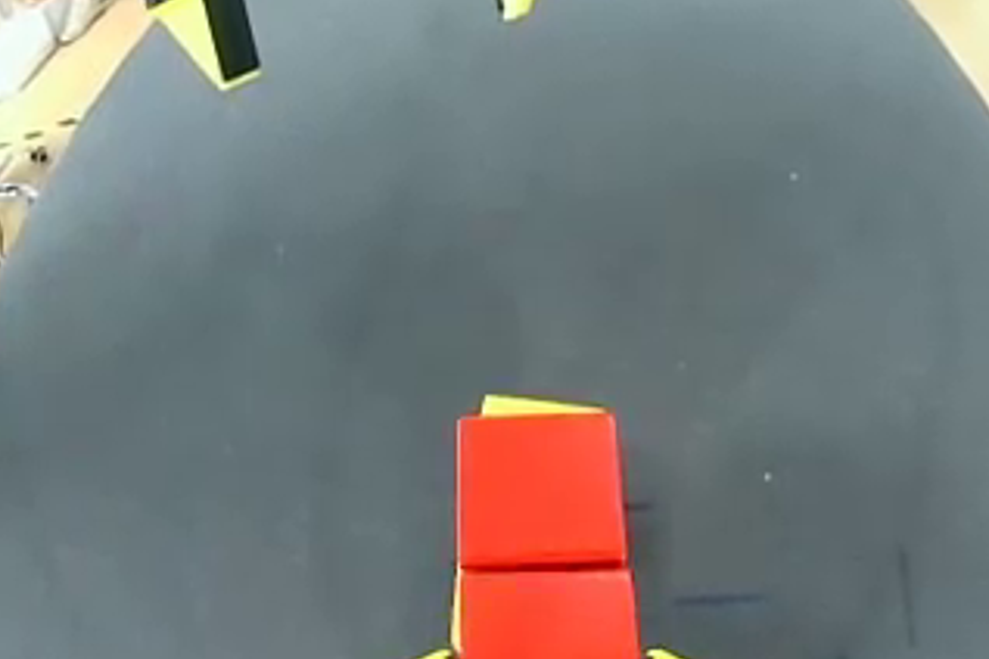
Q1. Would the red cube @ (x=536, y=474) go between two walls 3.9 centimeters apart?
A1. Yes.

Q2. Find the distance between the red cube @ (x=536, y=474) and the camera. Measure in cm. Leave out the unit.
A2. 11.6

